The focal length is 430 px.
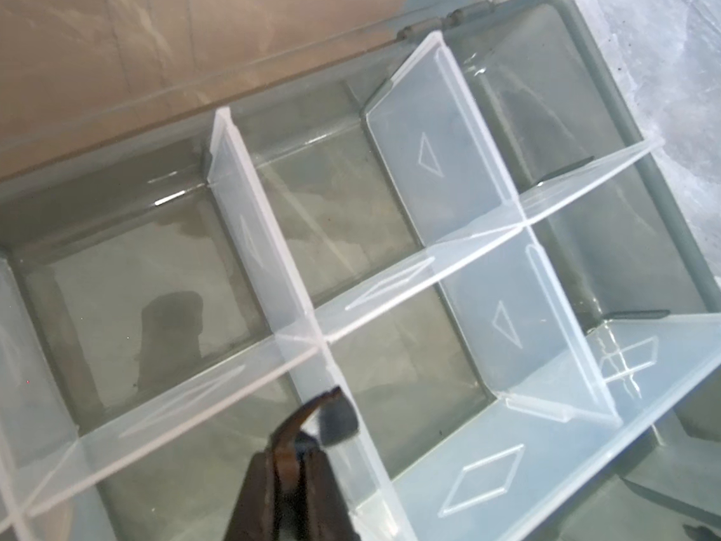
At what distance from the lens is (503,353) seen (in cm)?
17.4

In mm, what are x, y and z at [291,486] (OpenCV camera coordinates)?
(-15, 41, 89)

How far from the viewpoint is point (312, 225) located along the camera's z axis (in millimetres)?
170

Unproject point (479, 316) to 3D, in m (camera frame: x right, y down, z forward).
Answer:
(0.044, 0.016, 0.177)

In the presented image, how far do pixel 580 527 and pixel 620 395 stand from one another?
0.235 feet

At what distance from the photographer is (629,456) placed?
221mm

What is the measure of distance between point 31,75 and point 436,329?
7.16 inches

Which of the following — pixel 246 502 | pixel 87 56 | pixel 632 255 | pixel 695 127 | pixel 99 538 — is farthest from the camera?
pixel 695 127

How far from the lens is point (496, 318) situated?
0.168m

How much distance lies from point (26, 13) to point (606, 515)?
293 millimetres

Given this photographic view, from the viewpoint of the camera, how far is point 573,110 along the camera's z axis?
7.42 inches

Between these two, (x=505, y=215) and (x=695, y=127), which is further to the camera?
(x=695, y=127)

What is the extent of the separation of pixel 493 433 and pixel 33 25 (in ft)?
0.724

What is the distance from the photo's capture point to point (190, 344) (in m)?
0.146

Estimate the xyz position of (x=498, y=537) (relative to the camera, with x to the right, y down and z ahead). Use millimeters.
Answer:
(34, 63, 123)

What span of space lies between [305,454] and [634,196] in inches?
6.43

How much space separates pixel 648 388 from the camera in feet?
0.518

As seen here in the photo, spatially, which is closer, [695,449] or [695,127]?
[695,449]

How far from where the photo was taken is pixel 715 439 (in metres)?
0.207

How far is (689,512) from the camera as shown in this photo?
19.1 cm

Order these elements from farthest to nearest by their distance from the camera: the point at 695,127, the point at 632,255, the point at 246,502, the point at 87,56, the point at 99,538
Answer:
the point at 695,127
the point at 632,255
the point at 87,56
the point at 99,538
the point at 246,502

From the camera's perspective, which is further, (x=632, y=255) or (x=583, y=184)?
(x=632, y=255)

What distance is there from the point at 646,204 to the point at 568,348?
2.98 inches
